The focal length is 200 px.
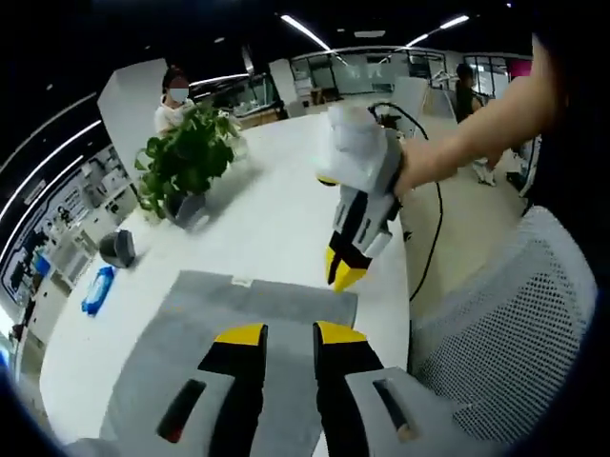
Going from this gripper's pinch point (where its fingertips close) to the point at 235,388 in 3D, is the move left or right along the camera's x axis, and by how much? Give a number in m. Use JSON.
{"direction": "left", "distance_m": 0.020}

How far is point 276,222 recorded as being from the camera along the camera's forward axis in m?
0.412

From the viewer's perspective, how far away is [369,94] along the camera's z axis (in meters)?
4.813

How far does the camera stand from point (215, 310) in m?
0.279

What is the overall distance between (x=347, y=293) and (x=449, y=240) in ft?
4.432

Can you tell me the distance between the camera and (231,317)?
0.867 feet

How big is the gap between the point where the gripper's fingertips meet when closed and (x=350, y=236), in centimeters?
13.4

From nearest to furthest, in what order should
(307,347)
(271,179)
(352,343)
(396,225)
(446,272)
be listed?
1. (352,343)
2. (307,347)
3. (396,225)
4. (271,179)
5. (446,272)

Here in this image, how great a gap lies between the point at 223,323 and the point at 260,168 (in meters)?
0.552

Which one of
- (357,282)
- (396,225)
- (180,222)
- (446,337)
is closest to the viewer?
(446,337)

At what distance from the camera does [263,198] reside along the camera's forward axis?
506mm

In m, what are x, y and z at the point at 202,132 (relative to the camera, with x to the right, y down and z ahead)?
(-0.274, -0.281, 0.477)

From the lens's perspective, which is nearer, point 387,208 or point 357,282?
point 387,208

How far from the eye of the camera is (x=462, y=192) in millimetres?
1449

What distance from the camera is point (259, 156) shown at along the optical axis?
784 millimetres

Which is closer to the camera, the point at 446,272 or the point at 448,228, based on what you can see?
the point at 446,272

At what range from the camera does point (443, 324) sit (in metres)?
0.156

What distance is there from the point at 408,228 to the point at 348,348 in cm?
147.2

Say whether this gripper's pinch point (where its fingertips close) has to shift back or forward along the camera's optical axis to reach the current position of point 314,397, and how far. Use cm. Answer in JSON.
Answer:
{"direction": "forward", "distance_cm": 3.7}

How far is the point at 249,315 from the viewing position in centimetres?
26.2

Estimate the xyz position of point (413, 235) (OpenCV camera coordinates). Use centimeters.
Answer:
(81.1, 2.9, 127.2)

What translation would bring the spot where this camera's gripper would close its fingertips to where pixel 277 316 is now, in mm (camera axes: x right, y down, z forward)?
(-26, 63, 129)

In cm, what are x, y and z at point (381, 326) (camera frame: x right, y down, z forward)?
(9.9, 11.3, 20.9)

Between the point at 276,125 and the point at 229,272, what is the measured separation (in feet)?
4.120

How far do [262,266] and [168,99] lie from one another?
1.439m

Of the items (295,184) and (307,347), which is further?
(295,184)

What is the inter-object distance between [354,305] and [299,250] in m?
0.135
